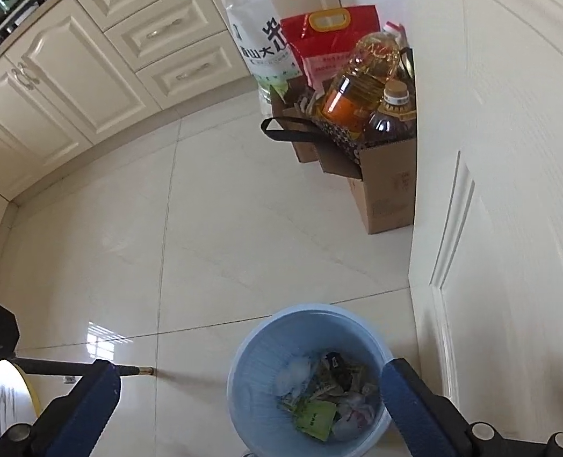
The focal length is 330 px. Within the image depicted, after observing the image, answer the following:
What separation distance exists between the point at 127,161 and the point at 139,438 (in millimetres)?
1066

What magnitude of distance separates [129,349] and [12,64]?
1.19 metres

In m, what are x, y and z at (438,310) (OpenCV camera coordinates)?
(0.222, 0.108, 0.418)

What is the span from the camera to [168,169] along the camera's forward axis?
1.15 metres

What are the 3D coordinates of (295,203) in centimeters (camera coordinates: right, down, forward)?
(3.7, -6.9, 90.2)

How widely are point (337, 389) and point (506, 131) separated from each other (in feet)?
1.79

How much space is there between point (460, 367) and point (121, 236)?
106.3 cm

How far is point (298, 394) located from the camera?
57.0cm

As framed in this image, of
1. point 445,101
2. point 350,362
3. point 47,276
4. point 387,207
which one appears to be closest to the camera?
point 445,101

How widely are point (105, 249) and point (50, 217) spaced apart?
1.786 ft

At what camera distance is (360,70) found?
593 millimetres

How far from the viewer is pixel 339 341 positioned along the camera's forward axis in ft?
1.85

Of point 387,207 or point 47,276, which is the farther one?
point 47,276

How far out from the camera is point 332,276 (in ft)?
2.50

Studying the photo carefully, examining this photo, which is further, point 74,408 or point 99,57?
point 99,57

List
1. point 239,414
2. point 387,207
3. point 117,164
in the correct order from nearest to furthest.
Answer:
point 239,414, point 387,207, point 117,164

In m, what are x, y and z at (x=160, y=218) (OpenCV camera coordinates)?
(-0.391, -0.037, 1.030)

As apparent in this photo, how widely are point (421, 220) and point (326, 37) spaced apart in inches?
20.58

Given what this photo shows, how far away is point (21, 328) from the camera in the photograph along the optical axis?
100.0 cm

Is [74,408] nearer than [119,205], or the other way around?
[74,408]

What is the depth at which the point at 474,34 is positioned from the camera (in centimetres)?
13.5

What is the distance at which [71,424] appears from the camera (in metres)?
0.07

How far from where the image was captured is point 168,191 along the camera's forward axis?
1.08 meters
